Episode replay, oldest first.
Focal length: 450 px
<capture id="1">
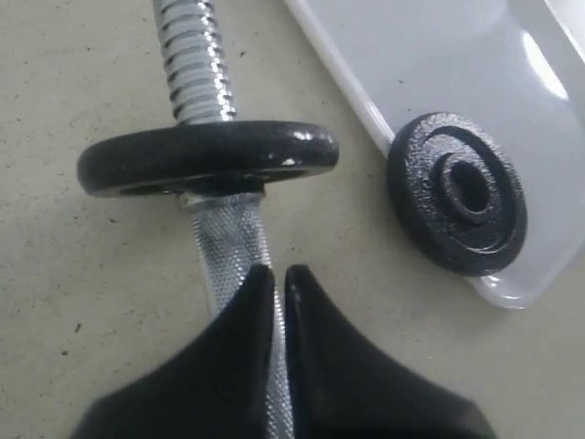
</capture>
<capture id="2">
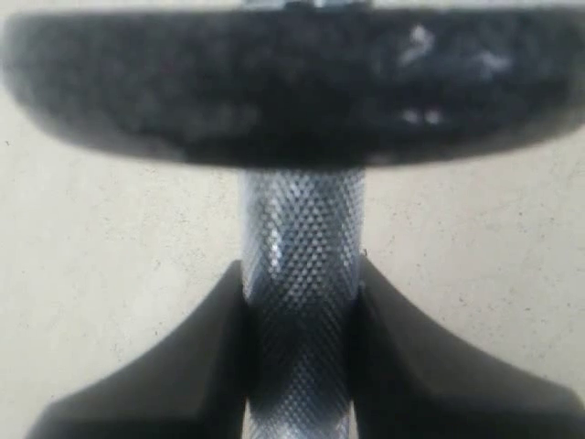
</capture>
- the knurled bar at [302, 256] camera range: 90 mm
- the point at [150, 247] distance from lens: 263 mm
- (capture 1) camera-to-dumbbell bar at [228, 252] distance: 151 mm
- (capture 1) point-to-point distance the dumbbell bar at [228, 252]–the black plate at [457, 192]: 144 mm
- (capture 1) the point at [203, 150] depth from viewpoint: 124 mm
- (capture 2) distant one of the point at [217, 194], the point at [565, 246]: The point at [217, 194]
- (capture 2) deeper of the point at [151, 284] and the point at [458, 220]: The point at [151, 284]
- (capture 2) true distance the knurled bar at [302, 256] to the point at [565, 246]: 134 mm
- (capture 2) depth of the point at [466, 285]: 188 mm
